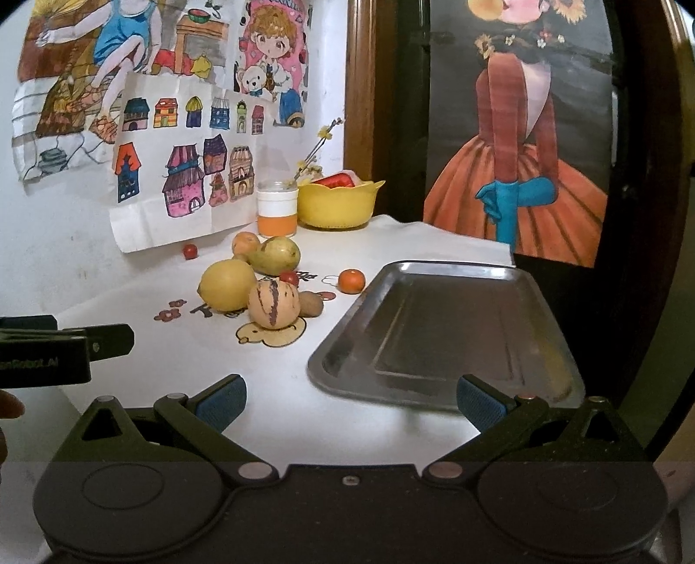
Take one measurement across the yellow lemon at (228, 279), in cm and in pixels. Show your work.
Real size ≈ 5.8 cm
Edge pixels: (216, 311), (237, 259)
Size in the image = √((237 − 216)² + (311 − 259)²) = 56 px
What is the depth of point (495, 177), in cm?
85.3
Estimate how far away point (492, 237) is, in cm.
92.8
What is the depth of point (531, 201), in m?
0.84
